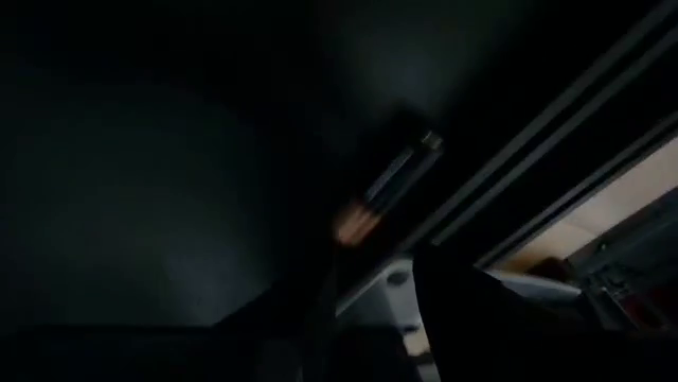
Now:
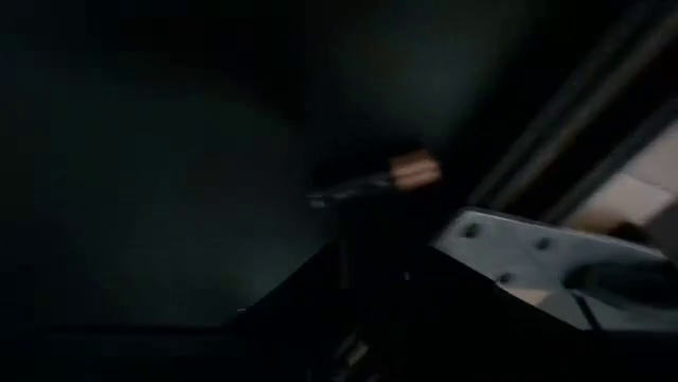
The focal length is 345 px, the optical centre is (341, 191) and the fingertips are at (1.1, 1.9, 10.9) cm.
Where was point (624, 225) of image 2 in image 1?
[551, 260]
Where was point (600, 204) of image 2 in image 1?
[534, 244]
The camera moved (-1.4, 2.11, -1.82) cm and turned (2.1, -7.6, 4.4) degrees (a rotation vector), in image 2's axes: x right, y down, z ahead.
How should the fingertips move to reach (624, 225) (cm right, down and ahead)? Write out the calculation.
Same point in image 1: (551, 260)
Lens distortion: small
Corrected for the turn = (551, 260) rotated by (-2.1, 7.6, -4.4) degrees = (628, 261)
Shift in y = 261 - 225 = 36 px
Pixels from centre = 261 - 191 = 70 px
Depth = (focal length * move down - pixels from centre * move ahead) / shift = (345 * 2.11 - 70 * (-1.82)) / 36 = (727.95 - (-127.4)) / 36 = 855.35 / 36 = 23.8 cm
Right of the camera ≈ 19.9 cm
Down from the camera ≈ 2.4 cm
Offset = (right, down, depth) - fingertips = (19.9, 2.4, 23.8) - (1.1, 1.9, 10.9) = (18.8, 0.5, 12.9) cm
Would closing now pinch that exact spot? no
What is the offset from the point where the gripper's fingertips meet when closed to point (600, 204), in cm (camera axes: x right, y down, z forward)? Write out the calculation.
Same point in image 1: (534, 244)
Lens distortion: small
Corrected for the turn = (534, 244) rotated by (-2.1, 7.6, -4.4) degrees = (605, 244)
Shift in y = 244 - 204 = 40 px
Pixels from centre = 244 - 191 = 53 px
Depth = (focal length * move down - pixels from centre * move ahead) / shift = (345 * 2.11 - 53 * (-1.82)) / 40 = (727.95 - (-96.46)) / 40 = 824.41 / 40 = 20.6 cm
Right of the camera ≈ 15.7 cm
Down from the camera ≈ 0.8 cm
Offset = (right, down, depth) - fingertips = (15.7, 0.8, 20.6) - (1.1, 1.9, 10.9) = (14.6, -1.1, 9.7) cm
Would closing now pinch that exact spot? no
